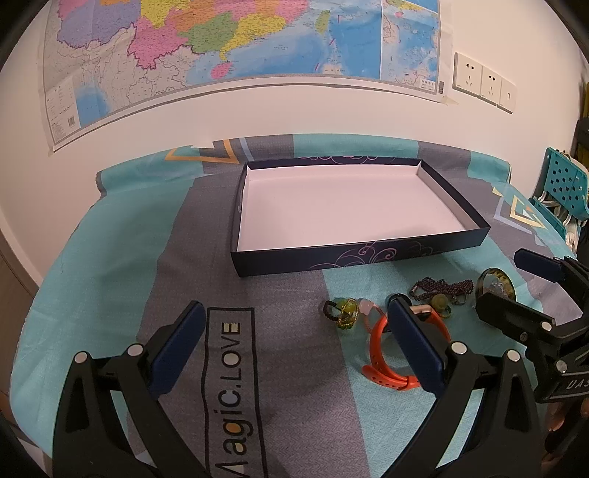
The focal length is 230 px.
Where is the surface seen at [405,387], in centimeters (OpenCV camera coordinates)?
(7.3, 10.1, 11.4)

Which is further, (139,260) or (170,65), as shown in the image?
(170,65)

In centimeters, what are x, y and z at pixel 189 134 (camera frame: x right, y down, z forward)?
(-19.9, -19.2, 35.5)

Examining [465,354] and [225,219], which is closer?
[465,354]

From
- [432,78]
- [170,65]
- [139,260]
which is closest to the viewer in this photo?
[139,260]

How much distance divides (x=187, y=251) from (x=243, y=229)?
0.219 ft

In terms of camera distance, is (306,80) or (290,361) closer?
(290,361)

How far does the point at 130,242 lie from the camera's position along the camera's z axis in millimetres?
233

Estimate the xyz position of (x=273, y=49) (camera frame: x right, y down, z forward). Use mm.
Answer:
(-36, -309, 274)

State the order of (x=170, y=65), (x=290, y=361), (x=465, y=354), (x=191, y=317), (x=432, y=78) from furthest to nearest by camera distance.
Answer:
(x=432, y=78)
(x=170, y=65)
(x=290, y=361)
(x=191, y=317)
(x=465, y=354)

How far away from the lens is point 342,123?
37.2cm

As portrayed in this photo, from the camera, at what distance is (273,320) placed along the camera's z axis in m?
0.169

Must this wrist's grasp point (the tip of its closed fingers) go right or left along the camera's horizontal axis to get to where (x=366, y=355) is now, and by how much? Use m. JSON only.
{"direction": "right", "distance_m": 0.052}

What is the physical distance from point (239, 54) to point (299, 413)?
0.456 meters

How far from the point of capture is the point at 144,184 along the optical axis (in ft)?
1.198

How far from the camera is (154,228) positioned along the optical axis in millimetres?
252

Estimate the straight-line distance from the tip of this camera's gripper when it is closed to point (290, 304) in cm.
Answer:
5.4

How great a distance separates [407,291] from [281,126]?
33.3cm

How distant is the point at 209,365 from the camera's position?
0.450 feet

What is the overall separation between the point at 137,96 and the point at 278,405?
50.1 centimetres

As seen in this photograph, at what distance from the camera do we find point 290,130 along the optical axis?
0.375 m

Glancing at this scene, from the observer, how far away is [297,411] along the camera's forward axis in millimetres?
115

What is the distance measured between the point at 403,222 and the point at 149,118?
0.465 meters

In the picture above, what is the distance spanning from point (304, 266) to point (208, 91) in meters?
0.339

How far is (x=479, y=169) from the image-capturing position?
0.412 meters

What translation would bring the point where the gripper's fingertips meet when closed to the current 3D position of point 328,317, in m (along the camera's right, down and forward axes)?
(0.026, 0.028, 0.037)

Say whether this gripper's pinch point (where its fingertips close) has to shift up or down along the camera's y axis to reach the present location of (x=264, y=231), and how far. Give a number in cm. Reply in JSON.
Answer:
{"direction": "up", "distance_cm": 4.1}
